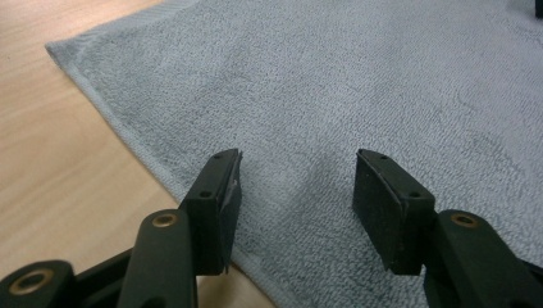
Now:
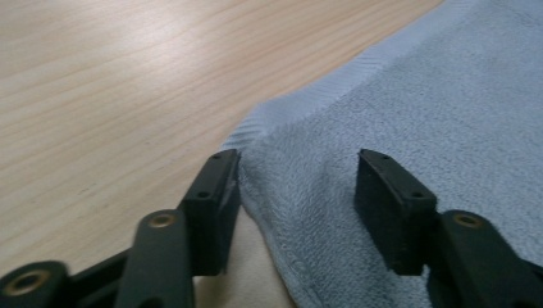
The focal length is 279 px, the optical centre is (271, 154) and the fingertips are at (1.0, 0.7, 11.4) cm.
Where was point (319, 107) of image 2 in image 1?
[165, 16]
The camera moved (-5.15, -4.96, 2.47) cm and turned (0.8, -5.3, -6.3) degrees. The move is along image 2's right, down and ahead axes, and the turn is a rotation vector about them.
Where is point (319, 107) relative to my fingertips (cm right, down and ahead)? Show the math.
Match in image 1: (165, 16)
Lens distortion: small
Corrected for the turn = (165, 16) rotated by (-0.8, 5.3, 6.3) degrees = (209, 15)
Disparity in x = 209 - 319 = -110 px
Pixels from centre = 209 - 271 = -62 px
Depth = (focal length * move right - pixels from centre * move ahead) / disparity = (279 * (-5.15) - (-62) * 2.47) / (-110) = (-1436.85 - (-153.14)) / (-110) = -1283.71 / (-110) = 11.7 cm
Right of the camera = (x - centre x) * depth / focal length = (319 - 271) * 11.7 / 279 = 2.0 cm
Down from the camera = (y - centre y) * depth / focal length = (107 - 154) * 11.7 / 279 = -2.0 cm
From the fingertips = (right, down, depth) - fingertips = (2.0, -2.0, 11.7) - (1.0, 0.7, 11.4) = (1.0, -2.7, 0.3) cm
Between the fingers? no
